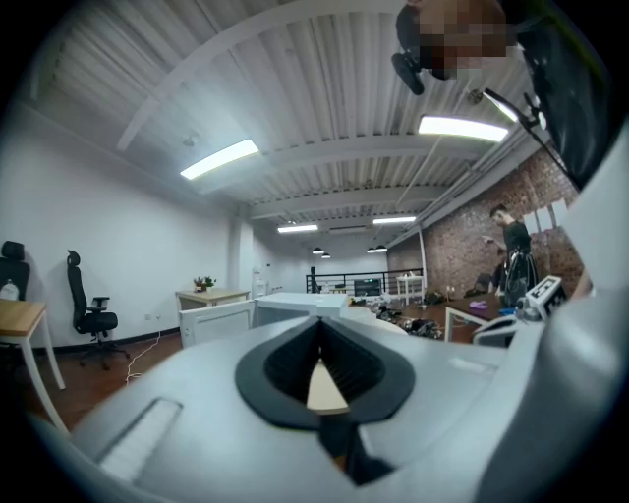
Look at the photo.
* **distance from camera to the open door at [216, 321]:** 1.5 feet
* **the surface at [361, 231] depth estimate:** 15.7 feet
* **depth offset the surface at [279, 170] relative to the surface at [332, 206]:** -4.0 feet
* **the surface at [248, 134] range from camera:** 5.2 feet
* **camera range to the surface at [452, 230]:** 9.4 feet
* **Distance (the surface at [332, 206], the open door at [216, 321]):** 10.2 feet
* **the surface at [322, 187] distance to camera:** 10.0 feet
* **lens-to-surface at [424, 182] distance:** 8.9 feet
